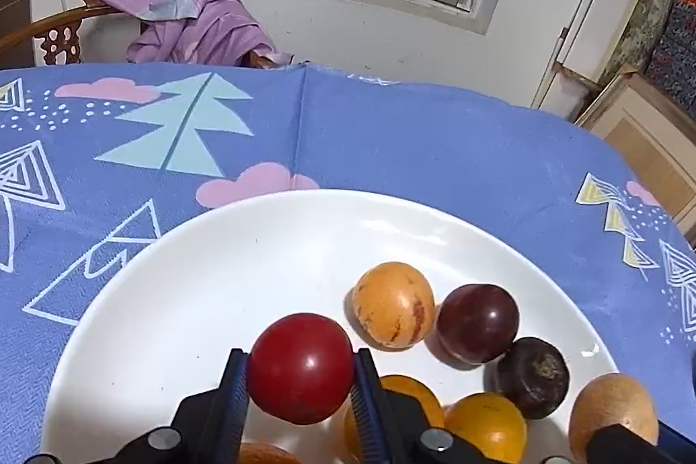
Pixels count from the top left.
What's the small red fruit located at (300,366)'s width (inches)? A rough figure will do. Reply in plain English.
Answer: The real-world width of the small red fruit located at (300,366) is close to 1 inch.
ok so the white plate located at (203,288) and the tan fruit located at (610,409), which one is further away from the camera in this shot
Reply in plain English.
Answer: Comparing how far the white plate located at (203,288) and the tan fruit located at (610,409) are from the camera, the farther is the white plate.
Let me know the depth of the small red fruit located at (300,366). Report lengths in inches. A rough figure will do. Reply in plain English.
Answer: The distance between the lens and the small red fruit located at (300,366) is 4 inches.
